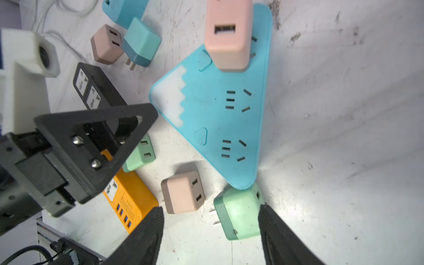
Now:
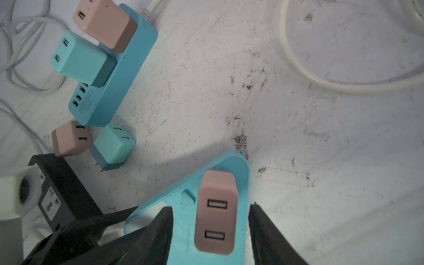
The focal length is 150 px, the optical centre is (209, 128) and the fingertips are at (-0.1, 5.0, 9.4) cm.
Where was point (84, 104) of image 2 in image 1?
[114, 0]
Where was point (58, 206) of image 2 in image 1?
[98, 101]
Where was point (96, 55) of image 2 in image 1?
out of view
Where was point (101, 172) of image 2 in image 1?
[132, 70]
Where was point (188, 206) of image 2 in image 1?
[205, 64]
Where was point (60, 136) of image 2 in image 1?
[97, 40]
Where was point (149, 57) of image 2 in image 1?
out of view
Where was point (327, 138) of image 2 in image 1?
out of view
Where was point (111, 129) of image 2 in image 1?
[138, 20]
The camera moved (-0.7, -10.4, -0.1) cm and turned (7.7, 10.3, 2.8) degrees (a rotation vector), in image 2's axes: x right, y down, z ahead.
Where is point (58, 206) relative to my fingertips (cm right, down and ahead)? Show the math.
Same point in image 1: (98, 101)
Lens distortion: small, but non-square pixels can throw off triangulation
Depth ≈ 21.2 cm
Right of the camera ≈ -21.4 cm
Down from the camera ≈ 10.5 cm
Offset = (right, down, depth) - fingertips = (-21.4, 10.5, 21.2) - (-0.1, 5.0, 9.4) = (-21.3, 5.5, 11.8) cm
Between the fingers? no
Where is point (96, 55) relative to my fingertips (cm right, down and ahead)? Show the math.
Same point in image 1: out of view, so can't triangulate
Depth ≈ 16.8 cm
Right of the camera ≈ -12.6 cm
Down from the camera ≈ -7.6 cm
Offset = (right, down, depth) - fingertips = (-12.6, -7.6, 16.8) - (-0.1, 5.0, 9.4) = (-12.5, -12.6, 7.4) cm
Between the fingers? no
